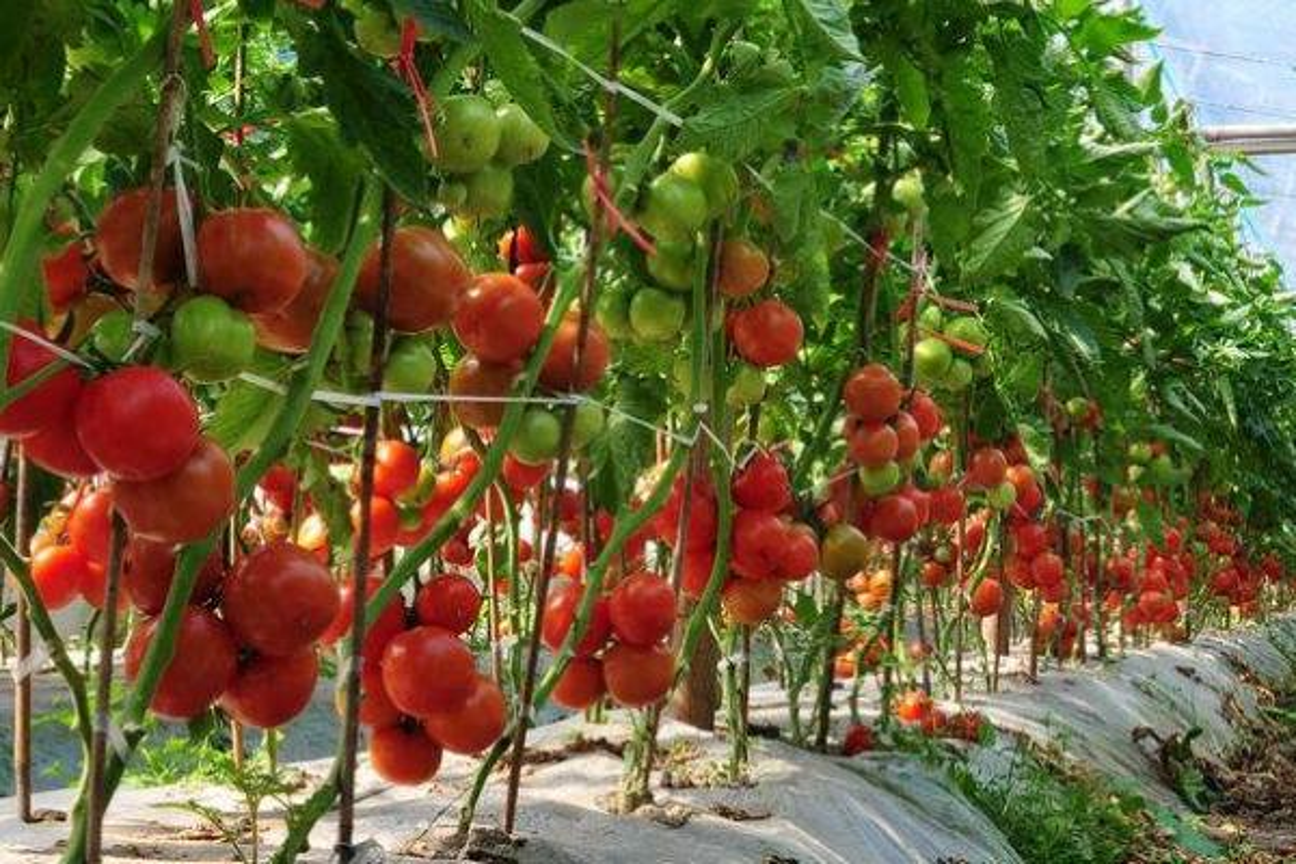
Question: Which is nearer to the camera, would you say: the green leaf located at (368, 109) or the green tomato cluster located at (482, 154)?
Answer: green leaf

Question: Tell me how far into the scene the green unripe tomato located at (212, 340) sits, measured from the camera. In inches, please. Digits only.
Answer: 49.5

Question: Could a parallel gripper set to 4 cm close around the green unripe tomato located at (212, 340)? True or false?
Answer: false

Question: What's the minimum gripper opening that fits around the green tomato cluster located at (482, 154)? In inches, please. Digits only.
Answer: 3.5

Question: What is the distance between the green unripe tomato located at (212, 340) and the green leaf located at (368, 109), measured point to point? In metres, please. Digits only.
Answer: 0.189

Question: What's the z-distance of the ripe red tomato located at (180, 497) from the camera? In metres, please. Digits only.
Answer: 1.238

